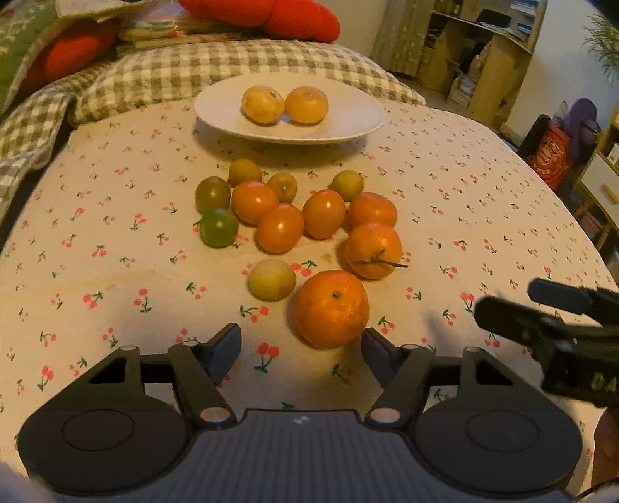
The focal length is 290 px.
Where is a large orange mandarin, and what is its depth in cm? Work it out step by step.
Location: (331, 308)
Edge pixels: (292, 319), (368, 299)
Size in pixels = √((368 - 292)² + (319 - 299)²) = 79 px
True size ≈ 4.1 cm
Distance from the camera = focal length · true size / size in pixels = 290 · 4.1 / 79 = 15.1 cm
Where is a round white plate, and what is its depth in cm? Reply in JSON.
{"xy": [356, 123], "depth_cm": 28.7}
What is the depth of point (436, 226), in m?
0.241
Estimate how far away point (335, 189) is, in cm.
23.6
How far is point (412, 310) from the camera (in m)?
0.182
